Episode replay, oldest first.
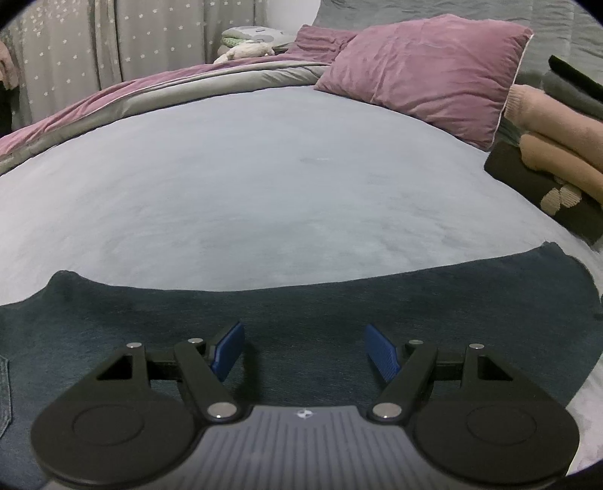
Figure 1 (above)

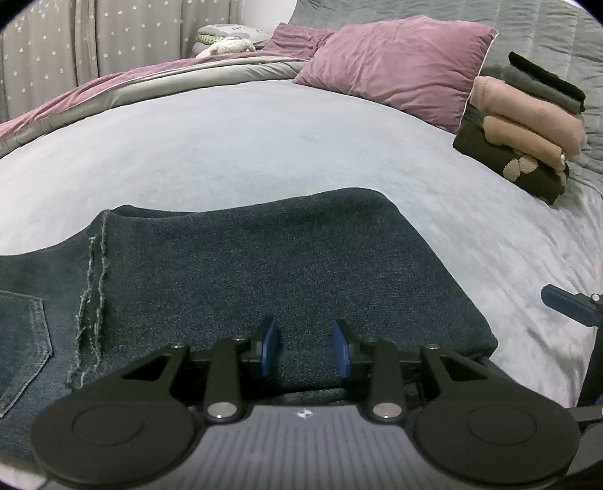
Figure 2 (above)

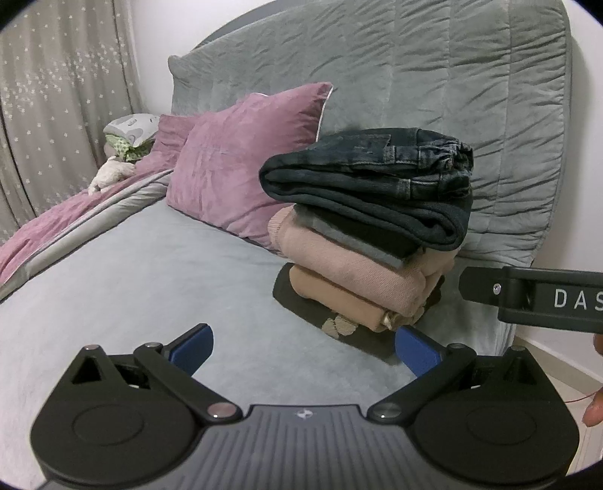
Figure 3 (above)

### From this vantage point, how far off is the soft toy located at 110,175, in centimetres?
93.6

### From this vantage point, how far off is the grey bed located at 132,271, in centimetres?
64.4

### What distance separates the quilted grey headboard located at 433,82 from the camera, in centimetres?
49.4

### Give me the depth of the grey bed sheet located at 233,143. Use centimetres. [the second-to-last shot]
39.3

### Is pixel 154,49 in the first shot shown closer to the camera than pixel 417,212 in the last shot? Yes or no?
No

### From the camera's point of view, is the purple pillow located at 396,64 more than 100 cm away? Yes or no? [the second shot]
No

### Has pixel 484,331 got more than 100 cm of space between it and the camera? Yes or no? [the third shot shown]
No

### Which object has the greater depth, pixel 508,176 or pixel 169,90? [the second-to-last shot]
pixel 169,90

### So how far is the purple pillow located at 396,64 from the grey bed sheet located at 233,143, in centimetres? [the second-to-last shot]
54.9

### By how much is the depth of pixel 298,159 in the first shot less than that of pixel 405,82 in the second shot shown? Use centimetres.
21.5

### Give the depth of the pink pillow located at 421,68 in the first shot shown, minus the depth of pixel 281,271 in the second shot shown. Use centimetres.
33.8

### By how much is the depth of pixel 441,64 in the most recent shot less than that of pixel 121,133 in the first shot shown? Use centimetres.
9.2

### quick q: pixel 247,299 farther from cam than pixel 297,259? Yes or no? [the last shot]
Yes

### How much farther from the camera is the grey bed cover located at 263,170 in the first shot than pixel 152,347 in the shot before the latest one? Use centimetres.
22.1

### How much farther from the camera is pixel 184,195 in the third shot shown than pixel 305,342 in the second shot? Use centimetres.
66.2

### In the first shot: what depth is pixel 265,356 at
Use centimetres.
14.3

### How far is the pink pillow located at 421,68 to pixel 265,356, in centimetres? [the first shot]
70.8

